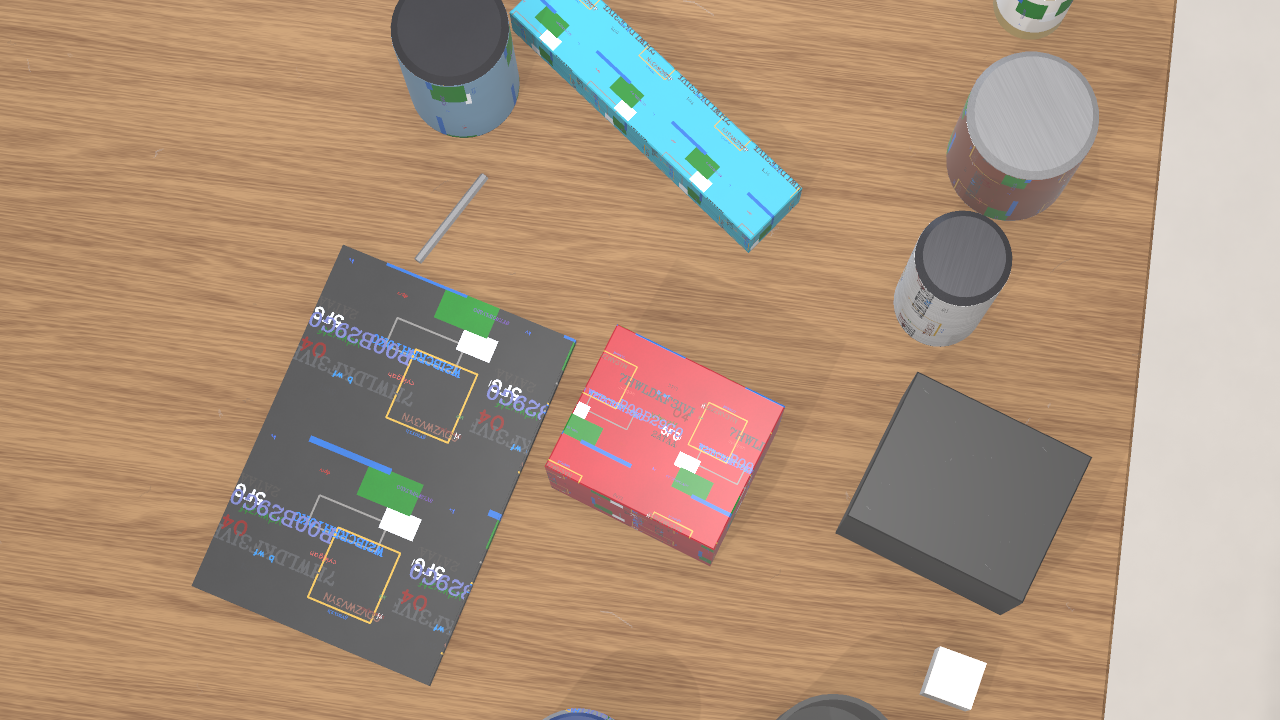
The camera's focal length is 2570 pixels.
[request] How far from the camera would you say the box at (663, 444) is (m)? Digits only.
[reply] 1.41
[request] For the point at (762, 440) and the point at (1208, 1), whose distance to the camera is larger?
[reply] point at (1208, 1)
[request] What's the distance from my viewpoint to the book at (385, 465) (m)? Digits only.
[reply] 1.50
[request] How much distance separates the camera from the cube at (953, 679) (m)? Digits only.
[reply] 1.46
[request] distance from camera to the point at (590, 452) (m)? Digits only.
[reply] 1.41
